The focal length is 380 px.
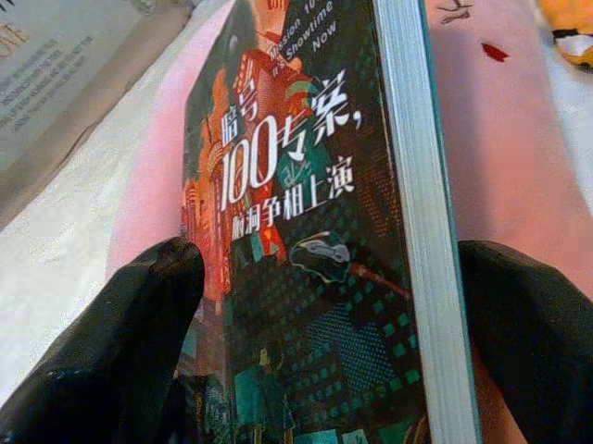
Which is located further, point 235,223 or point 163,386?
point 235,223

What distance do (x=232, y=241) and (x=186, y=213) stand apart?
5.7cm

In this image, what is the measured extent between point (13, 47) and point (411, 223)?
2.955 feet

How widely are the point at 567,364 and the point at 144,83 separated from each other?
0.898 m

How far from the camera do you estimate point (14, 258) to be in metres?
0.499

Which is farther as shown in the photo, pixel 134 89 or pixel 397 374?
pixel 134 89

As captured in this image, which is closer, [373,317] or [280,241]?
[373,317]

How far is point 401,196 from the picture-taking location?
6.7 cm

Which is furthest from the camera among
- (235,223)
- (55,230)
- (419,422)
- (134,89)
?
(134,89)

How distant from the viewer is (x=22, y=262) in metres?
0.477

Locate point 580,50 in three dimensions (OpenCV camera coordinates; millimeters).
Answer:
(179, -106, 234)

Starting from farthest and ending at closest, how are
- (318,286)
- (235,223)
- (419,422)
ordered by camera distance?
1. (235,223)
2. (318,286)
3. (419,422)

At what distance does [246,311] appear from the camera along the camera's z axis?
0.371 feet

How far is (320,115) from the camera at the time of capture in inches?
3.55

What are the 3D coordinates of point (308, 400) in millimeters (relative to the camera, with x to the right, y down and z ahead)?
(3, 42, 86)

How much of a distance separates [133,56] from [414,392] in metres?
1.018

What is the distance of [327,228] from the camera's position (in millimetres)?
85

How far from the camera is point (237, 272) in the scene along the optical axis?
121 millimetres

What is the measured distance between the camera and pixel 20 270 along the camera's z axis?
0.463m

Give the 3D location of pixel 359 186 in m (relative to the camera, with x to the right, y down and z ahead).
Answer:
(0.013, -0.007, 0.076)

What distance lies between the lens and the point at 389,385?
0.221 feet

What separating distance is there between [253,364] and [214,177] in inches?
3.01

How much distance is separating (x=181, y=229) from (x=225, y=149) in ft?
0.187
